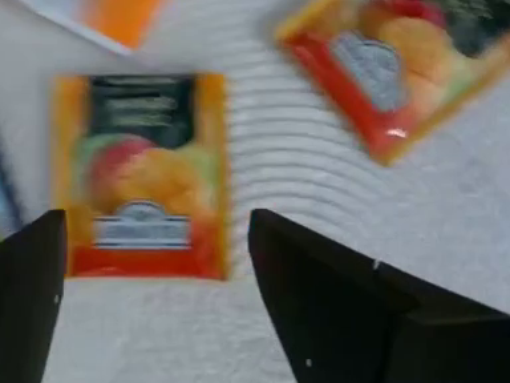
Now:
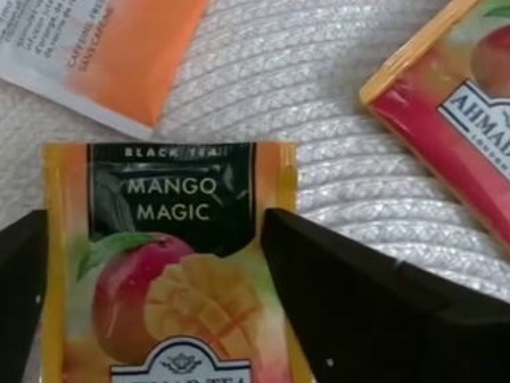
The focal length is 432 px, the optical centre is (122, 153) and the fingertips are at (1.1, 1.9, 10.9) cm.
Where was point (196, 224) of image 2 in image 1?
[155, 127]
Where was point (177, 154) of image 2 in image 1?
[146, 82]
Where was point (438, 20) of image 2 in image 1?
out of view
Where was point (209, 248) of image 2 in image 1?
[163, 143]
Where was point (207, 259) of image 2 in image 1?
[161, 152]
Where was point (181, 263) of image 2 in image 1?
[143, 154]
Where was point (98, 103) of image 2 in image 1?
[99, 31]
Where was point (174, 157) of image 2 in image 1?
[144, 84]
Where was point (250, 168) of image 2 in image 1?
[193, 90]
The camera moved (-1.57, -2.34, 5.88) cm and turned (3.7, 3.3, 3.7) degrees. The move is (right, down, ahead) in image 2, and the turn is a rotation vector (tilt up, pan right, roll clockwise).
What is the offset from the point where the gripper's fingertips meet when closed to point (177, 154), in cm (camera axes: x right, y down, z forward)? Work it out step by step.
In image 1: (146, 82)
Lens distortion: small
Corrected for the turn = (146, 82) rotated by (-3.7, -3.3, -3.7) degrees = (117, 110)
Disparity in x = 117 - 177 = -60 px
Pixels from centre = 117 - 122 = -5 px
Depth = (focal length · move right - pixels from centre · move ahead) / disparity = (432 · (-1.57) - (-5) · 5.88) / (-60) = (-678.24 - (-29.4)) / (-60) = -648.84 / (-60) = 10.8 cm
Right of the camera = (x - centre x) · depth / focal length = (177 - 122) · 10.8 / 432 = 1.4 cm
Down from the camera = (y - centre y) · depth / focal length = (154 - 153) · 10.8 / 432 = 0.0 cm
Offset = (right, down, depth) - fingertips = (1.4, 0.0, 10.8) - (1.1, 1.9, 10.9) = (0.3, -1.9, -0.1) cm
If I closed now, would that point be between the fingertips? maybe
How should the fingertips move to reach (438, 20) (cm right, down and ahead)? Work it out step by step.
In image 1: out of view, so can't triangulate
Depth by eye ≈ 11.8 cm
Right of the camera ≈ 8.8 cm
Down from the camera ≈ -3.7 cm
Offset = (right, down, depth) - fingertips = (8.8, -3.7, 11.8) - (1.1, 1.9, 10.9) = (7.7, -5.6, 0.9) cm
If I closed now, would that point be between the fingertips? no
